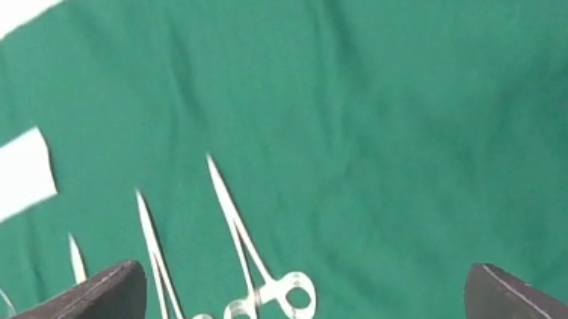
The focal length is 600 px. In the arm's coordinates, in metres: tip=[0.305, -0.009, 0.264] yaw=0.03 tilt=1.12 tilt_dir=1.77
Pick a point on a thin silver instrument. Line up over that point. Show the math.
Thin silver instrument: at (275, 291)
Going straight down, the gripper lands at: (433, 305)
Offset right in the picture ≈ -0.112 m
Offset up in the picture ≈ 0.011 m
Picture right, in the arm's axes = (cos(yaw), sin(yaw)) = (cos(0.03), sin(0.03)) = (1.000, 0.030)
Picture up, in the arm's axes = (-sin(yaw), cos(yaw)) = (-0.030, 1.000)
Move = offset right × picture right + offset up × picture up = -0.112 × (1.000, 0.030) + 0.011 × (-0.030, 1.000) = (-0.112, 0.008) m
Goal = tip + move = (0.305, -0.009) + (-0.112, 0.008) = (0.193, -0.001) m
Distance to move = √((-0.112)² + 0.008²) = 0.112 m
Lined up to begin with (within 0.02 m)? 0.112 ≥ 0.02, so no
